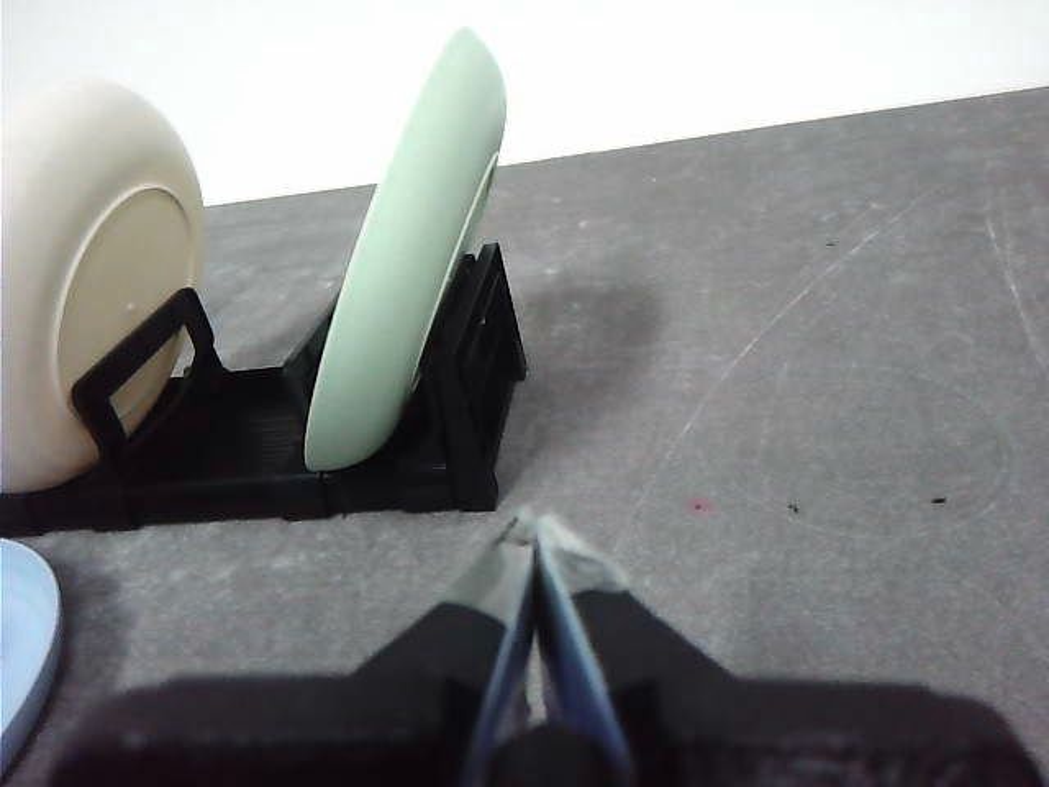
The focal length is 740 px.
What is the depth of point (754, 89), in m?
0.69
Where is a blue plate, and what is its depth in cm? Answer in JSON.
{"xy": [20, 648], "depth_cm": 29.3}
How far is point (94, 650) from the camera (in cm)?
29.9
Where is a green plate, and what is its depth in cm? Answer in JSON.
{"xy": [412, 264], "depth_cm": 24.3}
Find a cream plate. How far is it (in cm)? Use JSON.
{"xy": [90, 271], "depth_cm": 31.4}
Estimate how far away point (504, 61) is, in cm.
70.7
